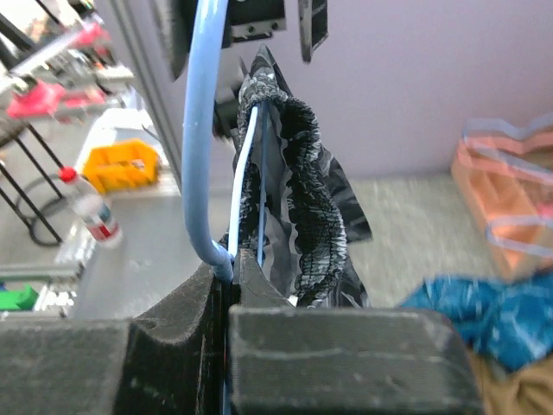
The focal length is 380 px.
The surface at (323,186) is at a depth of 23.5cm.
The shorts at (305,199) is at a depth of 23.7cm.
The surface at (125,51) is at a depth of 67.0cm.
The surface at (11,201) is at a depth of 184.1cm.
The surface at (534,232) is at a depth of 74.7cm.
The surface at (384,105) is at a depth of 82.3cm.
